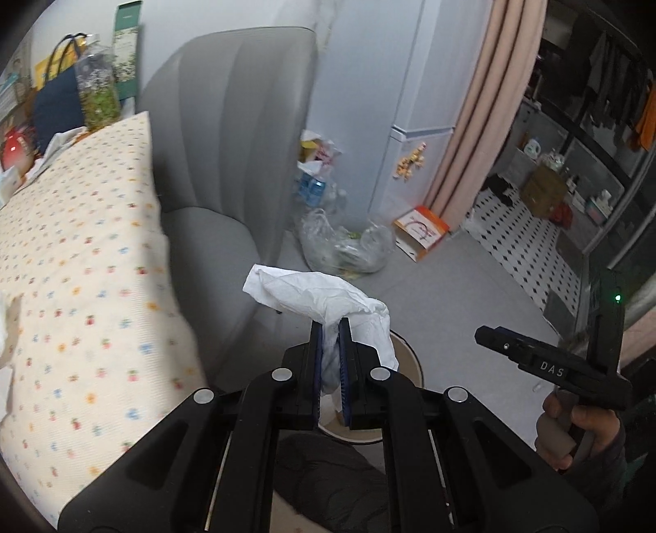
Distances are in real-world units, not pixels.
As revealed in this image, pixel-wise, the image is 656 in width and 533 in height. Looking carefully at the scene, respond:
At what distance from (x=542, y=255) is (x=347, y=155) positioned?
168.7cm

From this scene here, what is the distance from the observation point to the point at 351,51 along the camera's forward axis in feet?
2.223

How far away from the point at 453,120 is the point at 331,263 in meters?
0.848

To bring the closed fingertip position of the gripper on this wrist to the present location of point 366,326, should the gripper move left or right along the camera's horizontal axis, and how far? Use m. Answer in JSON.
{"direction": "right", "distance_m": 0.023}

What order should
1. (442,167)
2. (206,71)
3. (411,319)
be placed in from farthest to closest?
1. (442,167)
2. (411,319)
3. (206,71)

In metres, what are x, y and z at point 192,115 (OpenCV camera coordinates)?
(-0.315, -0.345, 0.454)

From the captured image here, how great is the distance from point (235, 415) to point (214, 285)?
1.501 ft

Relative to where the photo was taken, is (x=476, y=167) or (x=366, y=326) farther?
(x=476, y=167)

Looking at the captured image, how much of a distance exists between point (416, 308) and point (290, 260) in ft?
1.910

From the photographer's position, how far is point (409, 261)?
118.2 cm

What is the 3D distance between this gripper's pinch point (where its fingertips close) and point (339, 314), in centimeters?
1.3

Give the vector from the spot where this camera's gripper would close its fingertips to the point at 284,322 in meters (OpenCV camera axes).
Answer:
(-0.160, 0.190, 0.788)

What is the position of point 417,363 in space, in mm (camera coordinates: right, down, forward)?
(179, 200, 452)

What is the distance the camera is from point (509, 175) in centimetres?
209.9

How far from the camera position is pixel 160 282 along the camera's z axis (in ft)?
0.533

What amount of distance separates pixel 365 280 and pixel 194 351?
37.72 inches

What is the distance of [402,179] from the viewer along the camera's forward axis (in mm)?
956

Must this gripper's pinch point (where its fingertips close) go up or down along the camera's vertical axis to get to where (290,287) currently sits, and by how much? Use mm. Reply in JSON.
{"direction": "up", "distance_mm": 20}

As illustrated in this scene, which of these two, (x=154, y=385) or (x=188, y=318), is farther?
(x=188, y=318)

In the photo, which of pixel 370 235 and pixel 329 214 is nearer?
pixel 370 235

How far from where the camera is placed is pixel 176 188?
564 mm

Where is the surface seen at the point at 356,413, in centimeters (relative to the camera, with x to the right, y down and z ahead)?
(0.9, 4.5, 6.5)

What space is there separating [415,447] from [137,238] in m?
0.225

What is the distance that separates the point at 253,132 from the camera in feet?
1.409

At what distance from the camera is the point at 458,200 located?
3.751 feet

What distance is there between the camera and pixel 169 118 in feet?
1.458

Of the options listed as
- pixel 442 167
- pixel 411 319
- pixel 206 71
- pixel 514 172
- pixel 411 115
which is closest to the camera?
pixel 206 71
